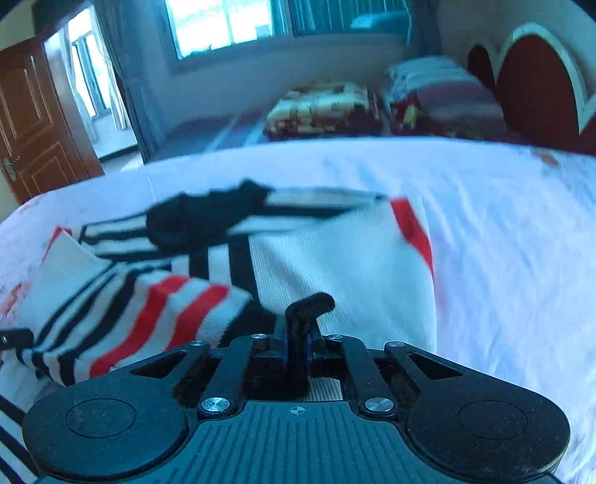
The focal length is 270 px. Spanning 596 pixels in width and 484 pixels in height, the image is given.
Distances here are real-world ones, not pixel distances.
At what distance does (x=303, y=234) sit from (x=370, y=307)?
0.090 meters

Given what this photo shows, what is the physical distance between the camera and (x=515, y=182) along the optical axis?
27.0cm

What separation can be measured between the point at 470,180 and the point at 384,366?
0.996 ft

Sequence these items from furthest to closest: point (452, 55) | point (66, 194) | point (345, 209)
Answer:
point (452, 55) → point (66, 194) → point (345, 209)

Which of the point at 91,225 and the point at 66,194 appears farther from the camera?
the point at 66,194

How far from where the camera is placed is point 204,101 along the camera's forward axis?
5.166 feet

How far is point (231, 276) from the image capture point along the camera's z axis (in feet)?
0.693

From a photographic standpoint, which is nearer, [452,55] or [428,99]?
[428,99]

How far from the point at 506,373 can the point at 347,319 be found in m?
0.117

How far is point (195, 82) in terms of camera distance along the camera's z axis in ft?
4.877

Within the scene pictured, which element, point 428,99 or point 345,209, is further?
point 428,99

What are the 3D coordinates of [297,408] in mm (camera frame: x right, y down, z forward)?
(0, 34, 56)

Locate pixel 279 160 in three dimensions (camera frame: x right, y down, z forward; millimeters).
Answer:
(-23, -135, 369)

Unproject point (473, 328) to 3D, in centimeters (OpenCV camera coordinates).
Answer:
(12.4, 4.9, 16.1)

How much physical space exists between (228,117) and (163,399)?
1838 millimetres

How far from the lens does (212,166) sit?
1.289ft

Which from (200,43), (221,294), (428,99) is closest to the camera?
(221,294)

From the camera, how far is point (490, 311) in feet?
0.546

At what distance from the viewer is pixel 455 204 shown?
0.836 feet

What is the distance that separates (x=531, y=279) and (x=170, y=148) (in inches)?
62.67

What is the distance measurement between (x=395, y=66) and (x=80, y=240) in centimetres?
166.4

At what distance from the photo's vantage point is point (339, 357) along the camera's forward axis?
8.7 cm

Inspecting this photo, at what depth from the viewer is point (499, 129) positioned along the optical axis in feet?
2.877
